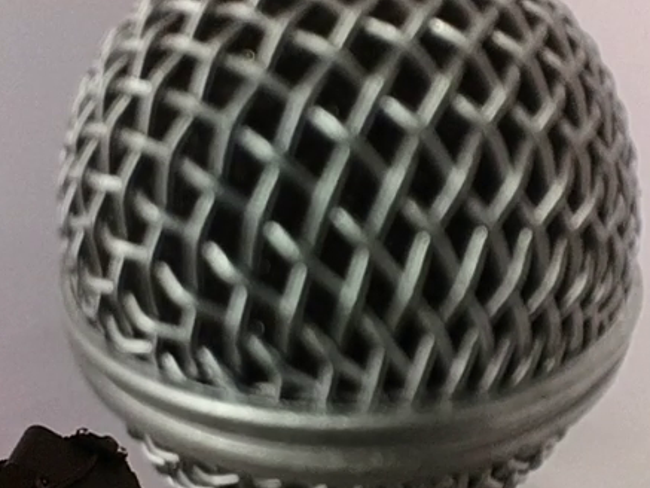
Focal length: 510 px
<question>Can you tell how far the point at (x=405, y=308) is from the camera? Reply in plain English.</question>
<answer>41 millimetres from the camera.</answer>
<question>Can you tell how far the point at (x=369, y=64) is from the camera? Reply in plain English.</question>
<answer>40 millimetres from the camera.</answer>
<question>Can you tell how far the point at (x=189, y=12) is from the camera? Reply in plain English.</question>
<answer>43 millimetres from the camera.</answer>
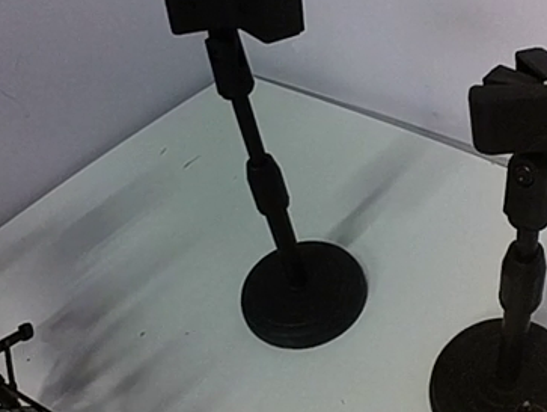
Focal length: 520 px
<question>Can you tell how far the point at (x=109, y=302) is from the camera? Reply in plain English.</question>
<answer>507 millimetres from the camera.</answer>
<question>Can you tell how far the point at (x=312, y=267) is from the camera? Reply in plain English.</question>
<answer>449 millimetres from the camera.</answer>
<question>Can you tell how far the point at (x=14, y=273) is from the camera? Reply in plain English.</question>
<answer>583 millimetres from the camera.</answer>
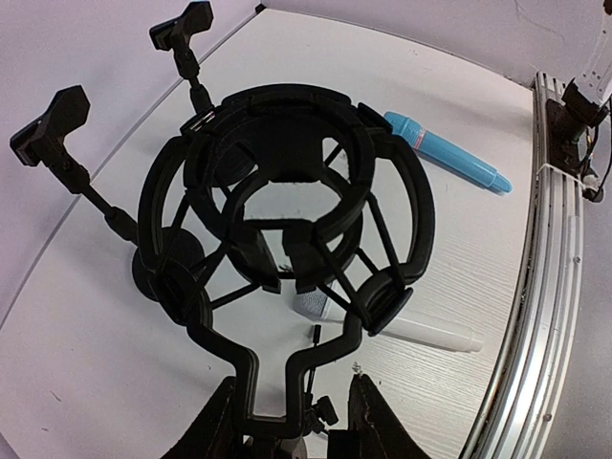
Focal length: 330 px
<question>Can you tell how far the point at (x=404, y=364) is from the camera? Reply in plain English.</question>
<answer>355 millimetres from the camera.</answer>
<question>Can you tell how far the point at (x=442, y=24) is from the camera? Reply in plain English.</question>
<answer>598 millimetres from the camera.</answer>
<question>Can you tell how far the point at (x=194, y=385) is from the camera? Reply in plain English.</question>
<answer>357 millimetres from the camera.</answer>
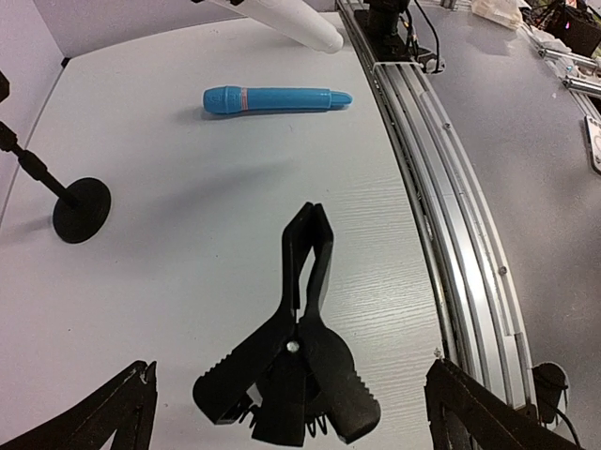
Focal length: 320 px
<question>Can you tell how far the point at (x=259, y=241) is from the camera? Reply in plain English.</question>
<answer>398 millimetres from the camera.</answer>
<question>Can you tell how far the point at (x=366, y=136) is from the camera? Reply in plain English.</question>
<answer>468 millimetres from the camera.</answer>
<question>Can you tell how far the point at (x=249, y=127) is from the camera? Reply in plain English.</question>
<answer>481 millimetres from the camera.</answer>
